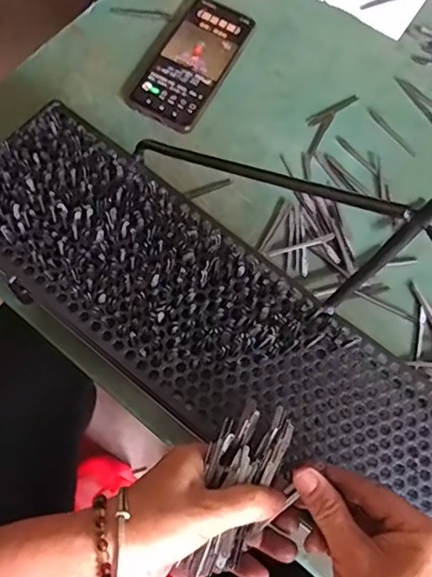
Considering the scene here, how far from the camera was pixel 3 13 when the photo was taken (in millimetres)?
1548

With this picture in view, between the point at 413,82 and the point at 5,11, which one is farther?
the point at 5,11

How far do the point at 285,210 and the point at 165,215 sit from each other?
15.0cm

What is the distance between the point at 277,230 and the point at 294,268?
0.042 metres

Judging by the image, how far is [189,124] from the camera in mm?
548

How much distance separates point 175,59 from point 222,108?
0.075 m

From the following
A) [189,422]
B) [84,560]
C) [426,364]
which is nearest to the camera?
[84,560]

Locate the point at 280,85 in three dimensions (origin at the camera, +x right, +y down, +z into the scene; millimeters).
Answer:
(69, -216, 571)

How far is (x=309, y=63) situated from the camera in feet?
1.910

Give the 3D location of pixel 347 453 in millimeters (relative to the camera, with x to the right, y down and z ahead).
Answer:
(122, 153, 485)

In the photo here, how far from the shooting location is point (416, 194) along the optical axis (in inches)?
21.53

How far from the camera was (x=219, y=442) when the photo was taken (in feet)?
1.087

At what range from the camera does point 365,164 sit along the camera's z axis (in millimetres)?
554

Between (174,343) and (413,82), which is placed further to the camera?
(413,82)

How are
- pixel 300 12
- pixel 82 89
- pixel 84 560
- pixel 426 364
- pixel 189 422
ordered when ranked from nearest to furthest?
pixel 84 560
pixel 189 422
pixel 426 364
pixel 82 89
pixel 300 12

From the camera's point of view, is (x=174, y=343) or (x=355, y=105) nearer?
(x=174, y=343)

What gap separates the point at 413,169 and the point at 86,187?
0.341 meters

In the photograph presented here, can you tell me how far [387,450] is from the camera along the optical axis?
0.484 metres

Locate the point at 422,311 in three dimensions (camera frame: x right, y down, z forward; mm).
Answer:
(194, 22, 500)

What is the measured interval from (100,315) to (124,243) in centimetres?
6.1

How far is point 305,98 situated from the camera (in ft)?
1.869

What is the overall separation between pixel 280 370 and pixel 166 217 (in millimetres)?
150

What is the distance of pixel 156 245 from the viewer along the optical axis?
0.413 metres
